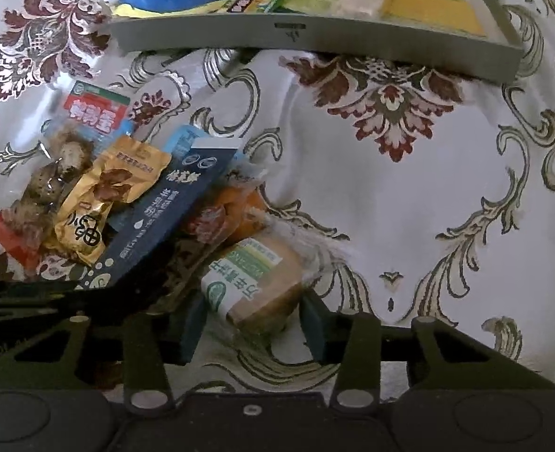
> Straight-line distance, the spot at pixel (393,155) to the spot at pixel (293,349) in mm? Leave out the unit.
134
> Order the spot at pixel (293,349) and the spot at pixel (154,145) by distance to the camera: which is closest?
spot at pixel (293,349)
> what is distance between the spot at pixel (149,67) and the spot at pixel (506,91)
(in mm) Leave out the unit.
313
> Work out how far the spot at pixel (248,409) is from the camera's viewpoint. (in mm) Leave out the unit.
55
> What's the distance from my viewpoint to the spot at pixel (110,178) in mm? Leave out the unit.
227
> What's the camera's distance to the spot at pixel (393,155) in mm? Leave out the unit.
215
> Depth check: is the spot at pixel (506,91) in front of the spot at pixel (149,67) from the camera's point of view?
Yep.
